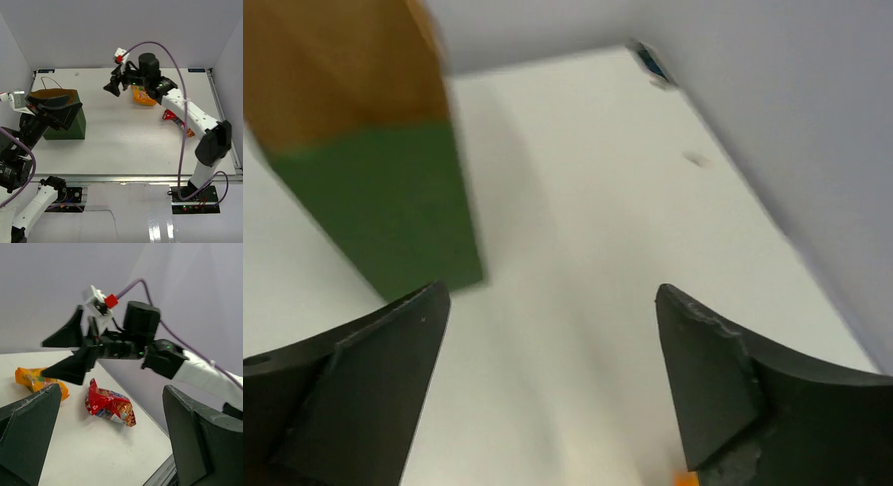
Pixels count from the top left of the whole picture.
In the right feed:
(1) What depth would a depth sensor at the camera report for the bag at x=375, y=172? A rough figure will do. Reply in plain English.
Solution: Roughly 269 mm.
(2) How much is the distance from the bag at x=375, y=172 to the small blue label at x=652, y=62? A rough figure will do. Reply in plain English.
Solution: Roughly 567 mm.
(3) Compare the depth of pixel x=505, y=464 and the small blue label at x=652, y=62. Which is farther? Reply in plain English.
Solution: the small blue label at x=652, y=62
